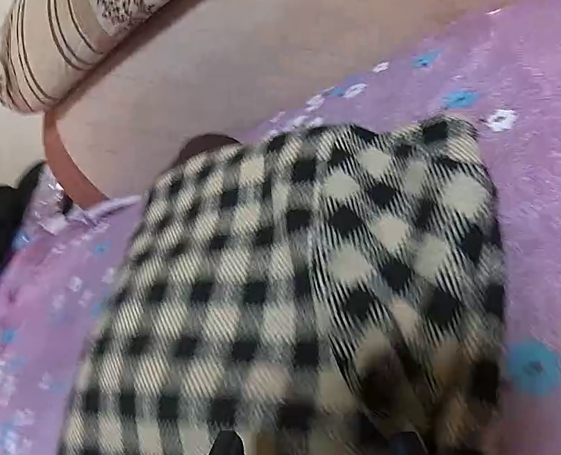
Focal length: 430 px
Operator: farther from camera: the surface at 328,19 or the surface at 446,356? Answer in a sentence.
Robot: Of the pair the surface at 328,19 and the surface at 446,356, the one farther out is the surface at 328,19.
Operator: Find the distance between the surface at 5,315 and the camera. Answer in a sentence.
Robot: The distance from the camera to the surface at 5,315 comes out to 586 mm.
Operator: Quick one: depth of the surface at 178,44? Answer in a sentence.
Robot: The surface at 178,44 appears at a camera distance of 438 mm.
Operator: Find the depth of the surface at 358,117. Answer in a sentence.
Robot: The camera sees the surface at 358,117 at a depth of 332 mm.
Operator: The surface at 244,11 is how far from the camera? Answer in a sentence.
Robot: Seen from the camera, the surface at 244,11 lies at a depth of 405 mm.
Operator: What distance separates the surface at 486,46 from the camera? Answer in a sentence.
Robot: Measured from the camera, the surface at 486,46 is 295 mm away.
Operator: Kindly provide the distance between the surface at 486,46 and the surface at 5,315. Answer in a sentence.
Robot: Between the surface at 486,46 and the surface at 5,315, the distance is 728 mm.
